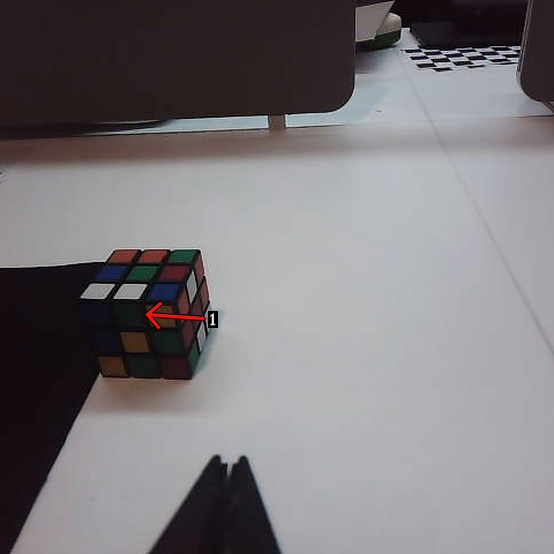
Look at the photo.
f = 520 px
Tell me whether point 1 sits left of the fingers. Yes.
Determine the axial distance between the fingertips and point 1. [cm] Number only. 17.3
